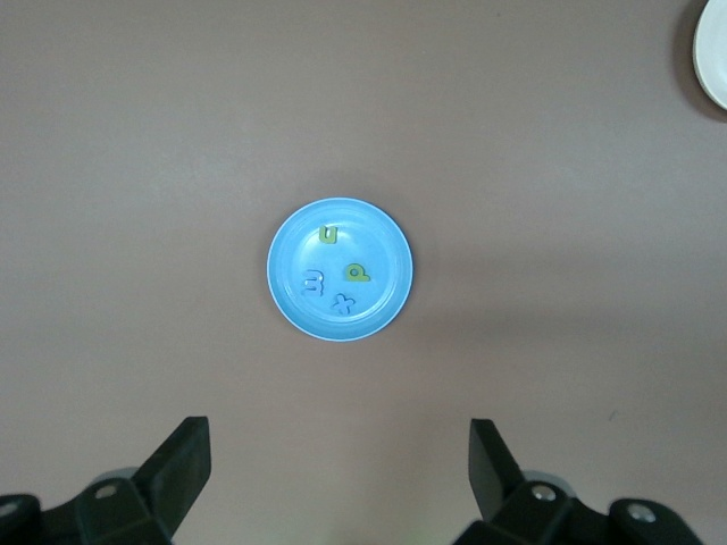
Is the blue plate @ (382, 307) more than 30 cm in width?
No.
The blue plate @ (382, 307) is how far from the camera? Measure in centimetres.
62.7 cm.
